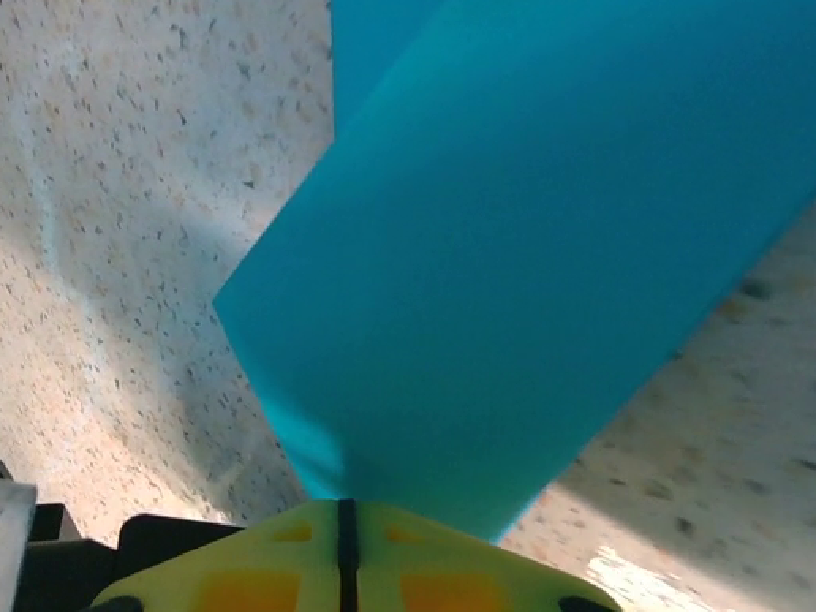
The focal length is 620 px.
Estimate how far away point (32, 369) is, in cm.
25.0
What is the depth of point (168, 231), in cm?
14.3
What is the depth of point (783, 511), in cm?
7.4
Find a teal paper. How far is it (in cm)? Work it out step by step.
Position in the image: (595, 133)
Edges: (403, 45), (698, 321)
Size in pixels = √((698 - 403)² + (321 - 45)²) = 404 px
Physical size ≈ 4.6 cm
Depth = focal length · physical size / size in pixels = 620 · 4.6 / 404 = 7.1 cm
